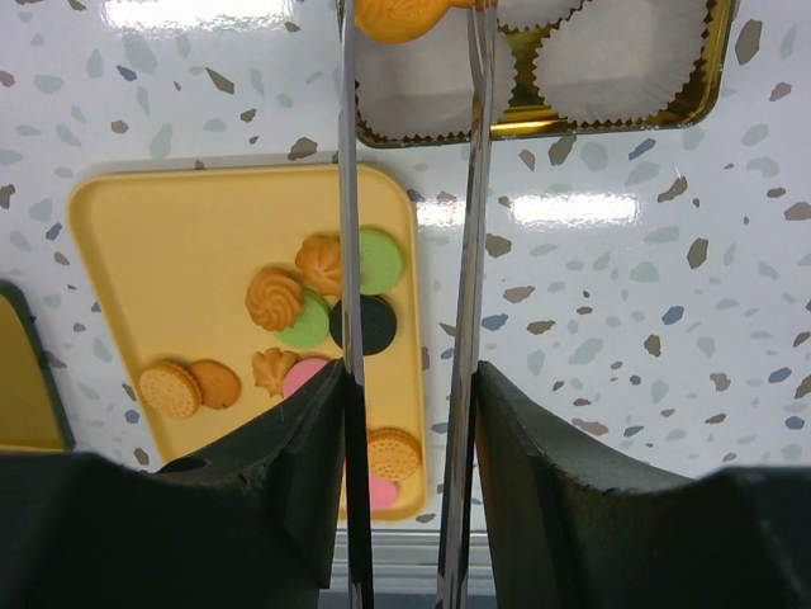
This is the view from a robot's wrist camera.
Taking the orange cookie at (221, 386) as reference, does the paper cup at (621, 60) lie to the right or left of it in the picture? right
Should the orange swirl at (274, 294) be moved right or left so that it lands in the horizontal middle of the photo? right
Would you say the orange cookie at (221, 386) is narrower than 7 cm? yes
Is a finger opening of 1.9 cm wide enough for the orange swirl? no
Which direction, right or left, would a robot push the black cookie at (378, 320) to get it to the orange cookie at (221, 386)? left
